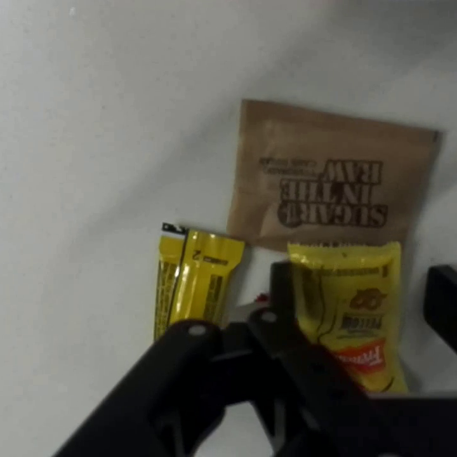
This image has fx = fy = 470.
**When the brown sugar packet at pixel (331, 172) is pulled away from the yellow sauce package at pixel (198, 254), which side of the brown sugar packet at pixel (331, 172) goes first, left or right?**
right

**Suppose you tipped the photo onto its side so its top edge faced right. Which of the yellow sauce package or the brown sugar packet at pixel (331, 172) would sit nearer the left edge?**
the yellow sauce package

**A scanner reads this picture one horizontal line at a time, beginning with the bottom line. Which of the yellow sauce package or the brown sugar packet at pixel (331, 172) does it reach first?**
the yellow sauce package

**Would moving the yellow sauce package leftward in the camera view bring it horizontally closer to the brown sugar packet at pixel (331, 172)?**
no

